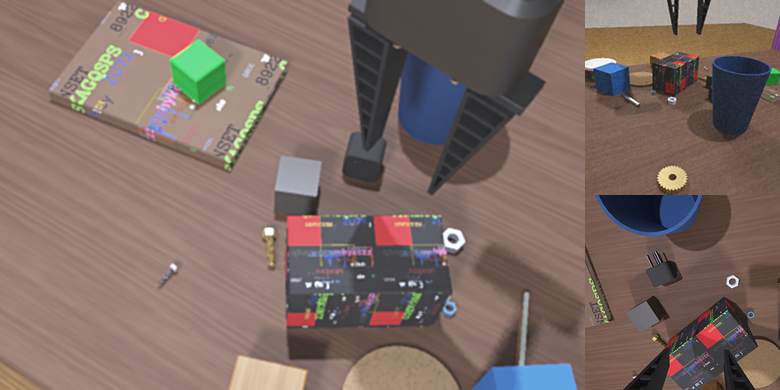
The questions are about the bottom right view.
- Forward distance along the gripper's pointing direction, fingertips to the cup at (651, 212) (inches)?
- about 4.6 inches
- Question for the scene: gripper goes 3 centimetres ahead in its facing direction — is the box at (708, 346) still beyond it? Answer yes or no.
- yes
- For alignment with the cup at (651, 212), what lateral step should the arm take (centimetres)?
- 6.4 centimetres to the left
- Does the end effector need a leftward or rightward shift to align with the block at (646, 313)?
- left
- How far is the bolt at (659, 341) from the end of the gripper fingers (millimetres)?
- about 147 millimetres
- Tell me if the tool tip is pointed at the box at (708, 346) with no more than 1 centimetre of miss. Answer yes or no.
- no
